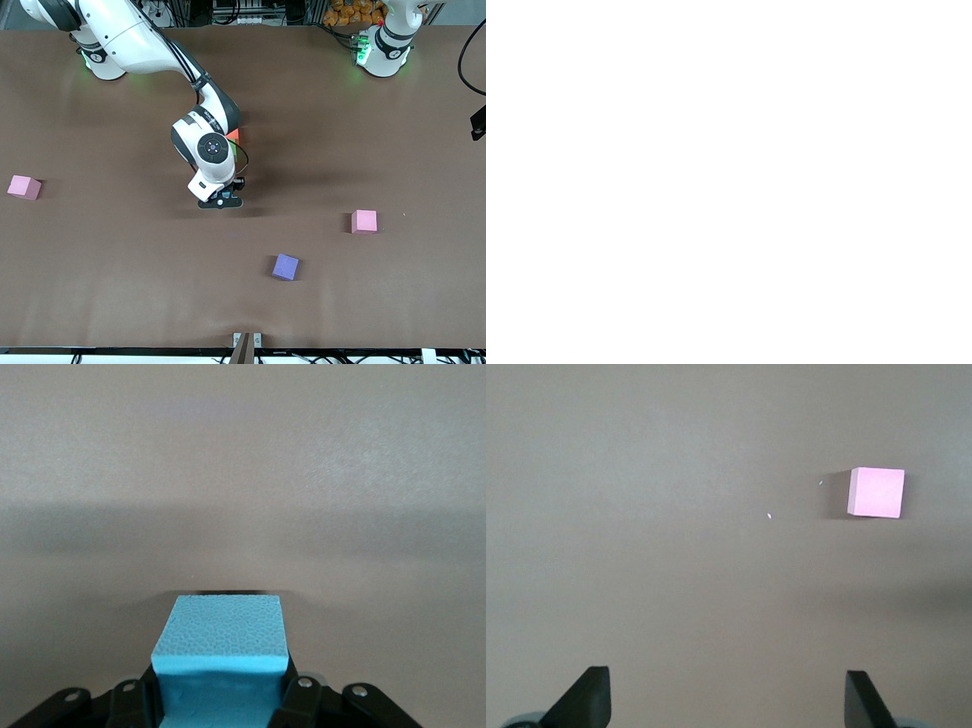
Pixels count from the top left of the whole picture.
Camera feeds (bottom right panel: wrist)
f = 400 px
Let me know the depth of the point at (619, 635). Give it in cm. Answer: Approximately 65.1 centimetres
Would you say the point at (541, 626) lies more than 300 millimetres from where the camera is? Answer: Yes
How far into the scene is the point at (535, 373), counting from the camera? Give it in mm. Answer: Approximately 619 millimetres
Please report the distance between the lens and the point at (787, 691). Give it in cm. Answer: Approximately 62.3 centimetres
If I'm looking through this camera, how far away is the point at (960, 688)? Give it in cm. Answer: Approximately 58.3 centimetres
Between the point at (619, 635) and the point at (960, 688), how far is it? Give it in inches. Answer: Approximately 21.0 inches
